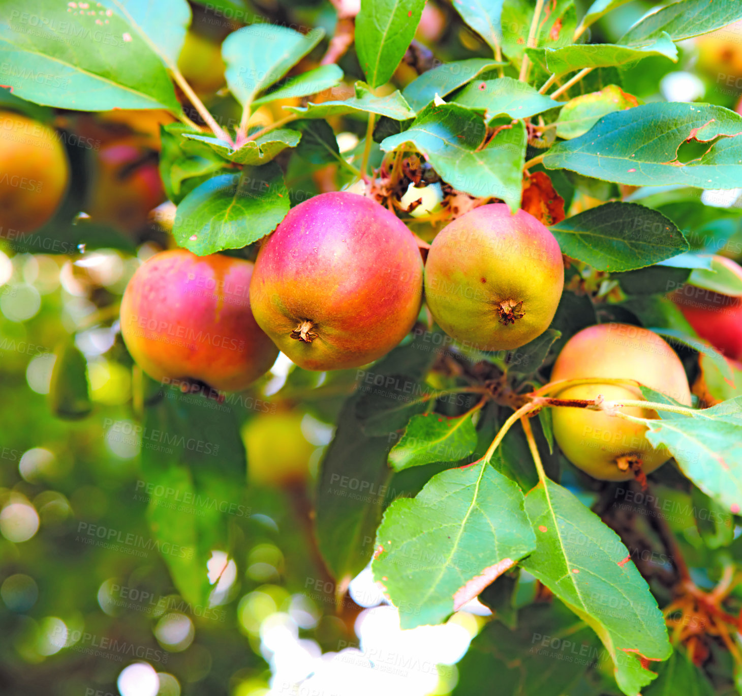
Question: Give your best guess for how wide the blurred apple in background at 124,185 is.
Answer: roughly 5.0 centimetres

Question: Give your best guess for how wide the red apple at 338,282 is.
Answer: roughly 5.9 centimetres

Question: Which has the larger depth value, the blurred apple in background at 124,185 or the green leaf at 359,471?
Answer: The blurred apple in background, I'd say.

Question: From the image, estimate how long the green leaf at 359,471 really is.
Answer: 10.6 centimetres or so.

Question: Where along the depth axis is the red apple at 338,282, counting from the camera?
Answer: About 30.7 centimetres.

